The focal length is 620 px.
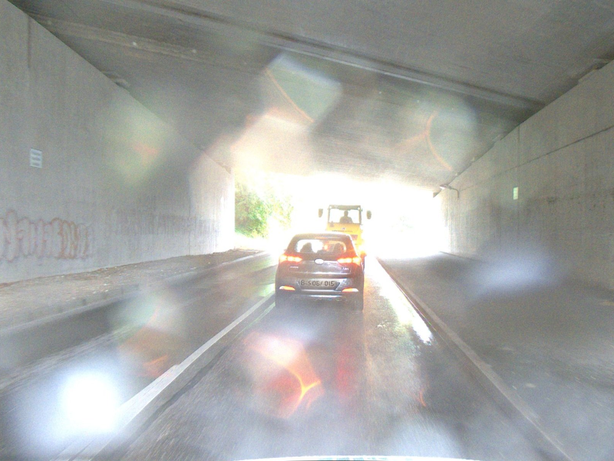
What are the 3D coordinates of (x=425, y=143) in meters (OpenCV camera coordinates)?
(5.74, -3.99, 29.71)

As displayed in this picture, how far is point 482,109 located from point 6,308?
1907 cm

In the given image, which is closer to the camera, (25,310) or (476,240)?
(25,310)

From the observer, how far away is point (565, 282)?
16.7 m

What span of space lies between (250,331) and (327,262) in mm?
2480

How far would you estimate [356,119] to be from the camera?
83.5ft

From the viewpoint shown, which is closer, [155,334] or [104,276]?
[155,334]

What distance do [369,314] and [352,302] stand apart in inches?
14.7

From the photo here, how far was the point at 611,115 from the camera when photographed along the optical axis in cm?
1499

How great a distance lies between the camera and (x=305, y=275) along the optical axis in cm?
1126

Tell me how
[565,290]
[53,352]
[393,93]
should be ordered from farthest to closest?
[393,93] > [565,290] > [53,352]

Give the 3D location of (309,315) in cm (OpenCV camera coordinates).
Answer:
(5, 146, 1118)

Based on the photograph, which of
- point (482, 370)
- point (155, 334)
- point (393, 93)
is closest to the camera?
point (482, 370)

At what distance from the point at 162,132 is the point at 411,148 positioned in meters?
12.6

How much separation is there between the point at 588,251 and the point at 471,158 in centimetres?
1721

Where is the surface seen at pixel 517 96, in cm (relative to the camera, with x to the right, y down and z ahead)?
(780, -473, 2267)

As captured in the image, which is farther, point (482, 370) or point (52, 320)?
point (52, 320)

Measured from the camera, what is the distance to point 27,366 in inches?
276

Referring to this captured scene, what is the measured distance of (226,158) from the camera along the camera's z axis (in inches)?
1427

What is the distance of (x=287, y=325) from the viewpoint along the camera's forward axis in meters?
10.3

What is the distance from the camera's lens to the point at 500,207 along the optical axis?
1037 inches

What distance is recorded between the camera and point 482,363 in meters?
6.74

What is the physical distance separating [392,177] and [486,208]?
1272 centimetres
